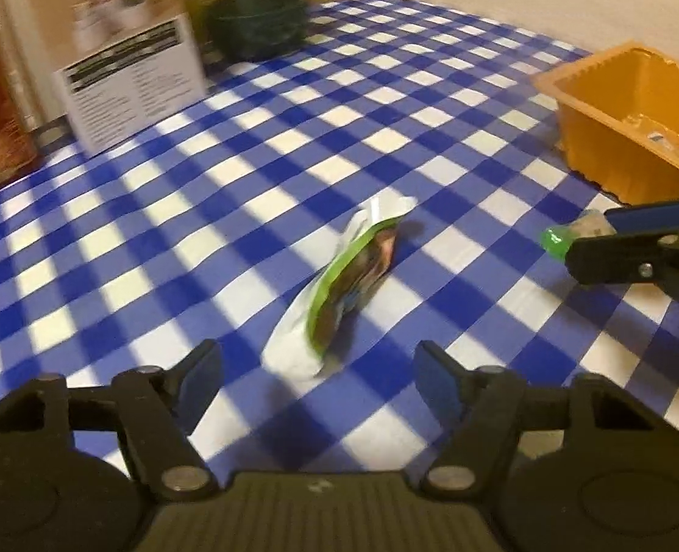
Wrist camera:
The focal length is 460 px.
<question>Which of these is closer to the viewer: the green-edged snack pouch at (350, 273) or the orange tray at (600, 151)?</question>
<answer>I'd say the green-edged snack pouch.</answer>
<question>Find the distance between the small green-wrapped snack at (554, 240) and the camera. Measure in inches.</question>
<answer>The depth is 6.8 inches.</answer>
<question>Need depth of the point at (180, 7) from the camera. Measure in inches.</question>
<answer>It's about 13.0 inches away.</answer>
